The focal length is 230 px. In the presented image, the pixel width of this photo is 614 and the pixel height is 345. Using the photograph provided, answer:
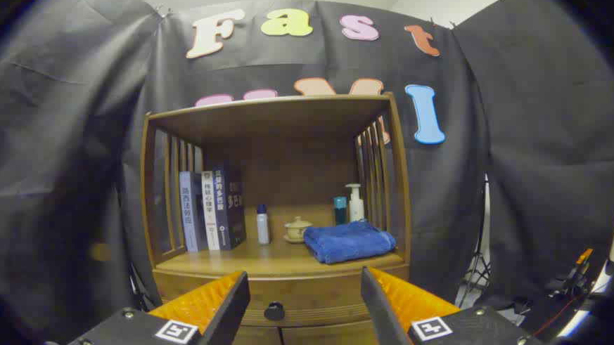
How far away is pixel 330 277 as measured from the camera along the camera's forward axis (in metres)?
0.376

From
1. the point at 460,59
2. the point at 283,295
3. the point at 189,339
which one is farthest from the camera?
the point at 460,59

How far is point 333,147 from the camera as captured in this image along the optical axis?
0.792 metres

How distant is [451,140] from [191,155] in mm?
1038

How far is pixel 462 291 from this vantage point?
95.0 centimetres

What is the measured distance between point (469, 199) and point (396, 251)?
696 mm

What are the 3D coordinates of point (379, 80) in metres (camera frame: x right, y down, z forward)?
(0.312, -0.463, 0.895)

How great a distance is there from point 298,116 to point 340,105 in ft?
0.378

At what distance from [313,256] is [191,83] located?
88.3cm

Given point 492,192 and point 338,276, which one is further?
point 492,192

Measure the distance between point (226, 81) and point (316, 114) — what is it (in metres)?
0.510

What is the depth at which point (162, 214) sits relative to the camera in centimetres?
69.9

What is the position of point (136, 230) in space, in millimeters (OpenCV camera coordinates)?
(-610, 223, 629)

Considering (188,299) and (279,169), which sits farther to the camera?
(279,169)

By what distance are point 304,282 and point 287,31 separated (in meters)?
1.122

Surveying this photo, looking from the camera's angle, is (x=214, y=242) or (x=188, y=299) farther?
(x=214, y=242)

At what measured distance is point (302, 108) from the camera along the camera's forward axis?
508 mm

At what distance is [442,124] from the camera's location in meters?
0.888

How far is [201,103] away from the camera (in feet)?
2.646

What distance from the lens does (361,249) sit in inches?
16.92

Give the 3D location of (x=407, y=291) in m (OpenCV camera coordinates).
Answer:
(0.053, 0.071, 0.097)

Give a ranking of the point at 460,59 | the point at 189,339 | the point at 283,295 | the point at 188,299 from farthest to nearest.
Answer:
the point at 460,59
the point at 283,295
the point at 188,299
the point at 189,339

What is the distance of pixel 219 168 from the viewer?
60.0 cm
